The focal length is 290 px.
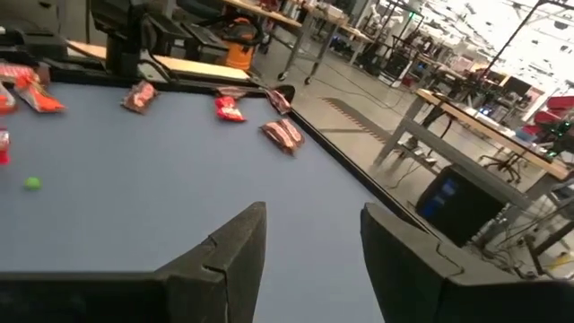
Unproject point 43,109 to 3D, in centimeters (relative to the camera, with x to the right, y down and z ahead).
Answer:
(-33.4, -7.3, 39.0)

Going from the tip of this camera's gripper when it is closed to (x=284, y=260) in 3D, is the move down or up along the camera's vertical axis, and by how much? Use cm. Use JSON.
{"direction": "down", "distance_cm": 10.4}

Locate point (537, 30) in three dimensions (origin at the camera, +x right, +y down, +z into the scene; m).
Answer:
(3.238, -1.717, 3.745)

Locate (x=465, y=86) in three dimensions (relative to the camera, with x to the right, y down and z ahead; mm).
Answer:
(1799, -779, 2943)

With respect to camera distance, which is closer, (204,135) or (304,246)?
(304,246)

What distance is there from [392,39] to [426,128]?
3060 millimetres

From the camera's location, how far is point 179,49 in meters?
2.103

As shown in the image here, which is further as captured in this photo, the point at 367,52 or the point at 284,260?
the point at 367,52

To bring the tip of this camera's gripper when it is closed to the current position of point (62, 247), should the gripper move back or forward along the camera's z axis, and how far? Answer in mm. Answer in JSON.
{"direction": "forward", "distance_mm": 159}

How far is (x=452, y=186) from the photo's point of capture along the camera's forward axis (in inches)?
88.78

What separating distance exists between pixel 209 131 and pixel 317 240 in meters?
0.279

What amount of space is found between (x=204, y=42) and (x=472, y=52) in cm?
412.0

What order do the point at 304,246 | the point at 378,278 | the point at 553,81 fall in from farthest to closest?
the point at 553,81, the point at 304,246, the point at 378,278

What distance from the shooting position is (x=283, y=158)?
1.864 ft

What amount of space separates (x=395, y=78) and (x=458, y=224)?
11.607 feet

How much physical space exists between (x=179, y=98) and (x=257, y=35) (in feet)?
9.457

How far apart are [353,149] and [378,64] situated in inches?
116.15

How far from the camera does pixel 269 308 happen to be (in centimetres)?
30.4

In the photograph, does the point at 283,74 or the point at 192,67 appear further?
the point at 283,74

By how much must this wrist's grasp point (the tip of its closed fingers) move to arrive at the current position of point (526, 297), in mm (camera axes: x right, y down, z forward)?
(24, 1, -68)

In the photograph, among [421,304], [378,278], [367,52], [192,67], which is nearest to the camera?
[421,304]

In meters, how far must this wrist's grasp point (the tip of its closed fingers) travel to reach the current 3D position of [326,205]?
0.397

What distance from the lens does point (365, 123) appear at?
3915mm

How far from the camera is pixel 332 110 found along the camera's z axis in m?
3.769

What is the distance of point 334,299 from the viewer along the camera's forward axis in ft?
1.140

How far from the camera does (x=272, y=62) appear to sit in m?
4.308

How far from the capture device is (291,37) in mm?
4481
